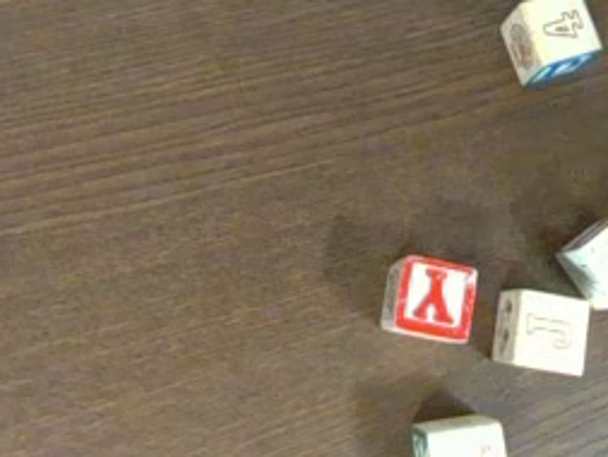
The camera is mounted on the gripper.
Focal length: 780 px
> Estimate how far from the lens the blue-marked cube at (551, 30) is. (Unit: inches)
13.5 inches from the camera.
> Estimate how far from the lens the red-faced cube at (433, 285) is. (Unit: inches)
12.3 inches from the camera.
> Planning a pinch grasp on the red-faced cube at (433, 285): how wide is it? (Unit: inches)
1.3 inches or so.
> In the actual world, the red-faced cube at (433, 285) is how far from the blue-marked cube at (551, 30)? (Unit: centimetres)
Around 12.5 centimetres, point to point.
